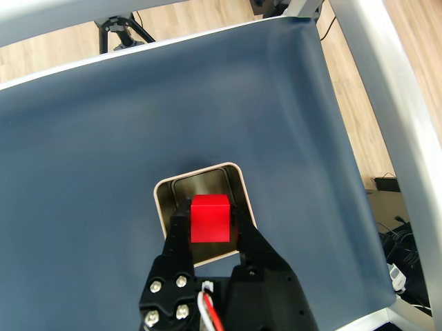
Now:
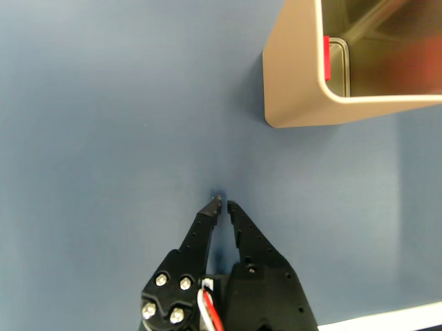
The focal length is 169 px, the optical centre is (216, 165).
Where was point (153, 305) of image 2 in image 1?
on the gripper
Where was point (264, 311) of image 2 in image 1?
on the gripper
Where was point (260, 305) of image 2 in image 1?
on the gripper
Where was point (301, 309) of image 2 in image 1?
on the gripper
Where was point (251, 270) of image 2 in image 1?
on the gripper
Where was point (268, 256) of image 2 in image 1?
on the gripper
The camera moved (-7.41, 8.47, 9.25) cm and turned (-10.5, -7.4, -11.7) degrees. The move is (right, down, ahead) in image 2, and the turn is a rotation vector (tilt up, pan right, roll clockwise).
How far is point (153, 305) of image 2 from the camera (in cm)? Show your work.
Same point in image 1: it moves with the camera, so can't triangulate
Depth ≈ 6.8 cm
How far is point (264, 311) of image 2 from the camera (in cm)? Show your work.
Same point in image 1: it moves with the camera, so can't triangulate
Depth ≈ 6.3 cm
